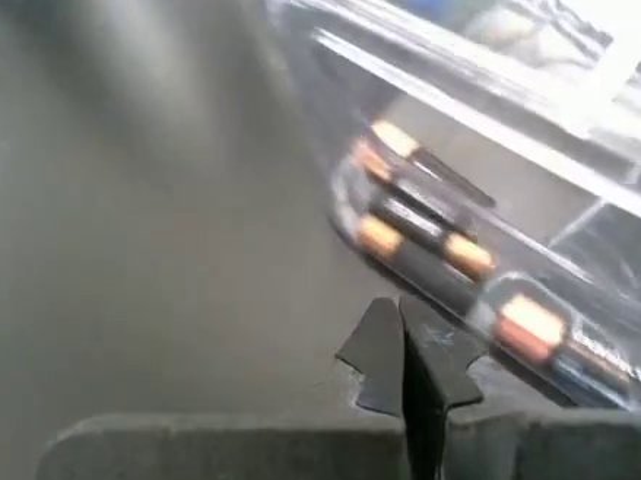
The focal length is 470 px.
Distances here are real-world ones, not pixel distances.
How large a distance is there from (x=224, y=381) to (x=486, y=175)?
11.6 cm

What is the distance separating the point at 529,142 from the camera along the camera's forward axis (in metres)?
0.176

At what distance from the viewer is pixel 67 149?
21.1 centimetres

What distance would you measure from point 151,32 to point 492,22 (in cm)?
17.0

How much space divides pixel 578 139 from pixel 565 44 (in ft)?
0.178

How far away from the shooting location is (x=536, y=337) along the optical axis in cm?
13.8

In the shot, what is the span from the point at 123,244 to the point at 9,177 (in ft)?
0.229

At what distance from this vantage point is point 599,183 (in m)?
0.163

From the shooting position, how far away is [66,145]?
8.37 inches

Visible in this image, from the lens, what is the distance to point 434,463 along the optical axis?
73 millimetres

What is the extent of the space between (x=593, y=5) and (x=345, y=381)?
0.227 metres

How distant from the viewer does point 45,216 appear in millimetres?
194

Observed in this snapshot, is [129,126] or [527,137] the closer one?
[527,137]

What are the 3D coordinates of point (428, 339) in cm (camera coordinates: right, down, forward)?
(1.9, 1.7, 8.1)

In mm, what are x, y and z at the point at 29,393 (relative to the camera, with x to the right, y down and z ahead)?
(-94, 50, 157)

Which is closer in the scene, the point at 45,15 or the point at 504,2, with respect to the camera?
the point at 504,2

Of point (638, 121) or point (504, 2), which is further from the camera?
point (504, 2)

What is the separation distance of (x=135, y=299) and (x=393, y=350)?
119mm

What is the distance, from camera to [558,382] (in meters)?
0.134

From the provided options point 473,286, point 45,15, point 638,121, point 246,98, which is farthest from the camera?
point 45,15

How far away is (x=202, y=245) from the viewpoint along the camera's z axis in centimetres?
17.7

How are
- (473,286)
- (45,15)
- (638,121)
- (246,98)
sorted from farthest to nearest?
(45,15)
(246,98)
(638,121)
(473,286)

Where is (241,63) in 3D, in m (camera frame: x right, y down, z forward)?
(-0.037, -0.084, 0.226)
